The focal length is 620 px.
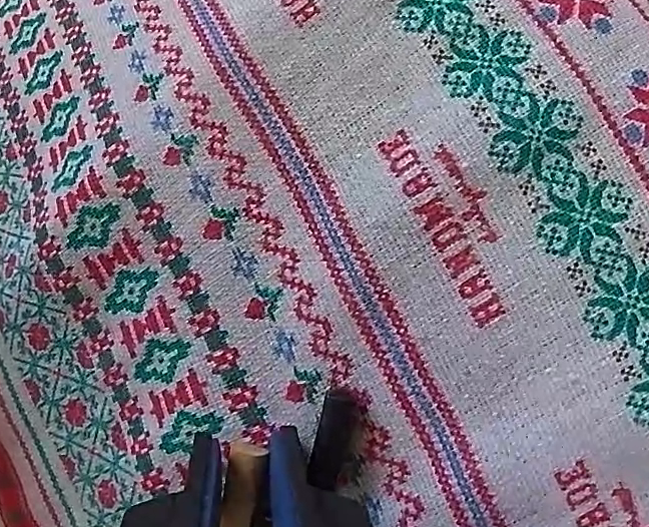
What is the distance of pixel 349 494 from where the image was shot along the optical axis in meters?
0.119

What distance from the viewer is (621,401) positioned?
102 mm

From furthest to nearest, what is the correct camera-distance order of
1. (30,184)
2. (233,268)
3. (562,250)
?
(30,184) > (233,268) > (562,250)

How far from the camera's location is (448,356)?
0.376 feet

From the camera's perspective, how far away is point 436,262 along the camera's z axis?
11.7 centimetres

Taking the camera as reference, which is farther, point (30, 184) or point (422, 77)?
point (30, 184)

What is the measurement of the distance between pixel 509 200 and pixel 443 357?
1.26 inches

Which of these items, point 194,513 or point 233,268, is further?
point 233,268

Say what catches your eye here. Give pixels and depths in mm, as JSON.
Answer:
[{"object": "black chopstick", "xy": [329, 443], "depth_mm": 117}]

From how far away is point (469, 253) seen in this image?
11.5cm

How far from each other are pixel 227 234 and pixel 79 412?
61 mm

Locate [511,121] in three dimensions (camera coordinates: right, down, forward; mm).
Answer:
(36, -27, 112)

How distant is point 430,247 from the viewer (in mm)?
117

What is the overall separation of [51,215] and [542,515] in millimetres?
133

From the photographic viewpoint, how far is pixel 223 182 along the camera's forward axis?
0.132 meters

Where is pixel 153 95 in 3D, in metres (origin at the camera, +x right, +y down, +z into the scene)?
(-0.040, -0.040, 0.139)

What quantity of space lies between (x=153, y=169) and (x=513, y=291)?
0.083 metres

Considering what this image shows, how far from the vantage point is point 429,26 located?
0.120 m
